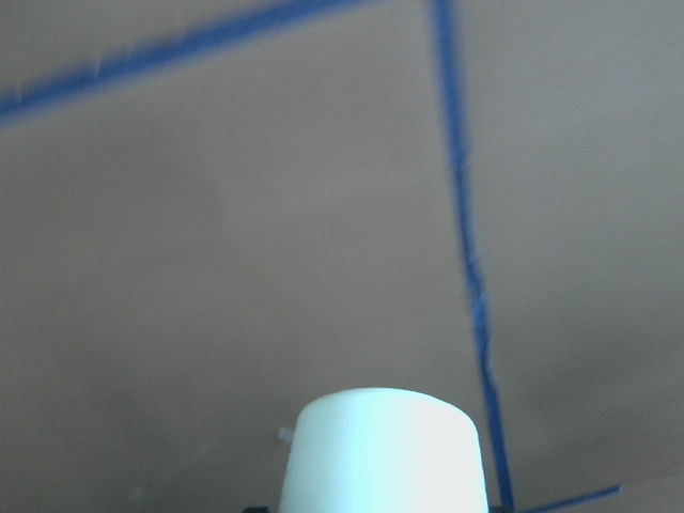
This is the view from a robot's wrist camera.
is the camera less than 18 cm away from pixel (x=154, y=342)
[A] Yes
[B] No
=> [B]
Depth reading at pixel (x=3, y=359)?
[A] 27.1 cm
[B] 55.2 cm
[C] 112.1 cm
[D] 227.9 cm
=> [A]
What's the depth of pixel (x=652, y=236) in this frame?
[A] 169.3 cm
[B] 48.6 cm
[C] 90.7 cm
[D] 26.0 cm
=> [D]
Straight-line distance, pixel (x=426, y=232) to pixel (x=471, y=291)?
[A] 4.9 cm
[B] 1.4 cm
[C] 3.3 cm
[D] 2.2 cm
=> [A]
What's the straight distance from pixel (x=402, y=325) over to pixel (x=611, y=320)?
[A] 12.6 cm
[B] 17.7 cm
=> [A]
What's the range from the camera to pixel (x=611, y=320)?
[A] 29.4 cm
[B] 71.8 cm
[C] 45.9 cm
=> [A]
Please report the distance between the lens and pixel (x=402, y=325).
[A] 54.3 cm
[B] 28.1 cm
[C] 14.6 cm
=> [B]
How much distance separates the camera from pixel (x=471, y=291)?
[A] 27.1 cm
[B] 55.7 cm
=> [A]
